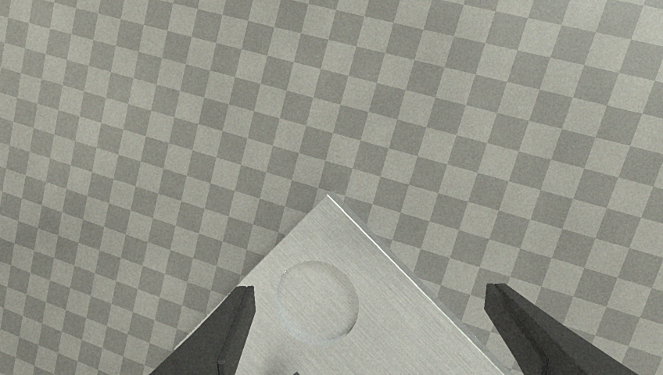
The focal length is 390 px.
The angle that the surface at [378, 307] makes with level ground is 0°.
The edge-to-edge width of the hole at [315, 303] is 4.8 cm.
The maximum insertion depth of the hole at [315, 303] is 0.6 cm.
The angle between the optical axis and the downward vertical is 12°.
